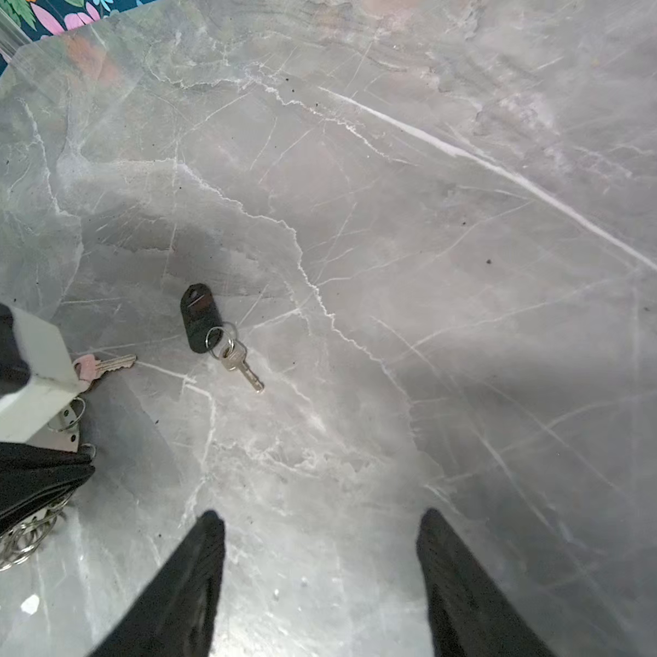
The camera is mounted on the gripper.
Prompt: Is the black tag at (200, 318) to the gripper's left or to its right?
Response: left

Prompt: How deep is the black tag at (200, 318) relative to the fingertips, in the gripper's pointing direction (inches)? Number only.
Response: 5.4

